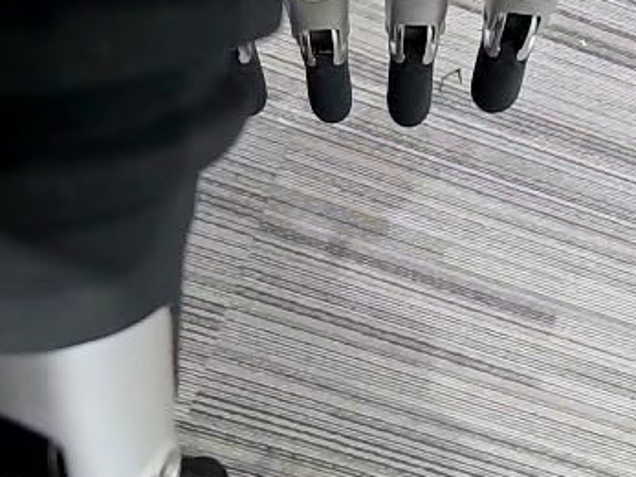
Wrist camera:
(1) What's the depth of the spot at <528, 433> in this frame (cm)?
Solution: The spot at <528, 433> sits about 53.2 cm away.
(2) Depth of the spot at <451, 76> from the viewer (cm)?
Solution: 60.9 cm or so.
(3) Find the distance between the spot at <253, 312> and the camera. I need it in cm.
Solution: Its depth is about 54.5 cm.
